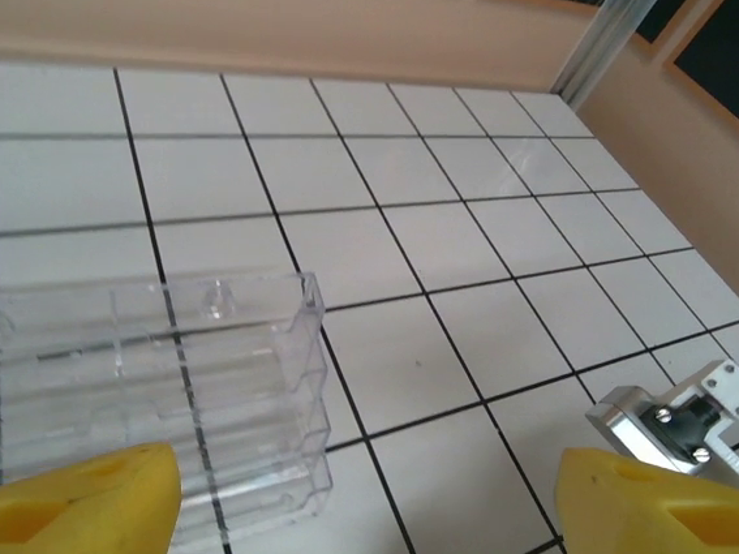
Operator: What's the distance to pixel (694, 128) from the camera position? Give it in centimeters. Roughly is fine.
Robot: Around 67 cm
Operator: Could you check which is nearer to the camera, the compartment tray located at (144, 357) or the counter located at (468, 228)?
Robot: The compartment tray
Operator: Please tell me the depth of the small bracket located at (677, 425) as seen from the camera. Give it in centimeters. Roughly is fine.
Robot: Around 21 cm
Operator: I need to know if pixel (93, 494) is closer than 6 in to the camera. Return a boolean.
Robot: True
